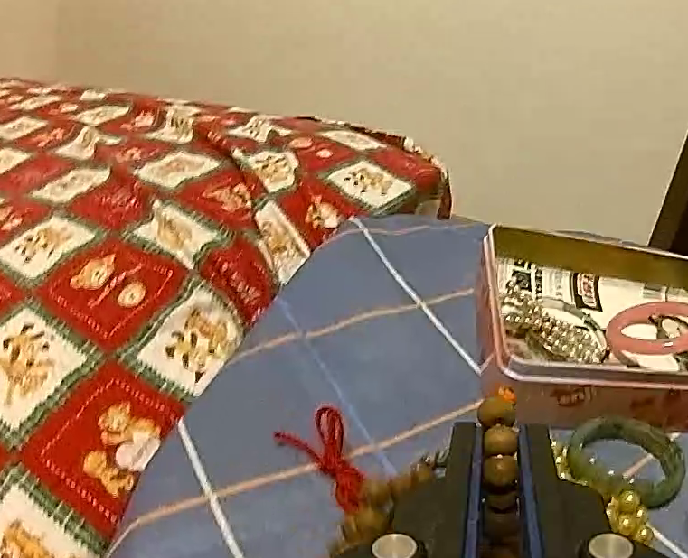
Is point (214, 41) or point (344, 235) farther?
point (214, 41)

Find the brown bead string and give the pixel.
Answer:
(500, 478)

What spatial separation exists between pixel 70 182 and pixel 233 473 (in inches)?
16.25

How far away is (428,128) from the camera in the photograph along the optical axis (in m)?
1.542

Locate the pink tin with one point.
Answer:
[634,396]

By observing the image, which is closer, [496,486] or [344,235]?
[496,486]

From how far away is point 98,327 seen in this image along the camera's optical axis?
348mm

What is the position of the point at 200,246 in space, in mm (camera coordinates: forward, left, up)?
(430, 115, 26)

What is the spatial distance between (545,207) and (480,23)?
0.560 metres

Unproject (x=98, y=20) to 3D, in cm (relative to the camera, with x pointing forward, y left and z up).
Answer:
(182.1, 100.1, 95.7)

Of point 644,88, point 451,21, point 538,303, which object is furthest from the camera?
point 451,21

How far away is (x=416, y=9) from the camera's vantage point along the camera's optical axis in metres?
1.386

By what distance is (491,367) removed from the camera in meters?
0.304

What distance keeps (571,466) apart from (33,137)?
29.85 inches

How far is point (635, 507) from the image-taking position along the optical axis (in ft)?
0.752

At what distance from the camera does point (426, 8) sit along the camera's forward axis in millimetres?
1374

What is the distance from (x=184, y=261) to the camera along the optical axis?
16.23 inches

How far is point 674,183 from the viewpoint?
4.319 ft

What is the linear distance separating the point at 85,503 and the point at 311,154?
0.449 m
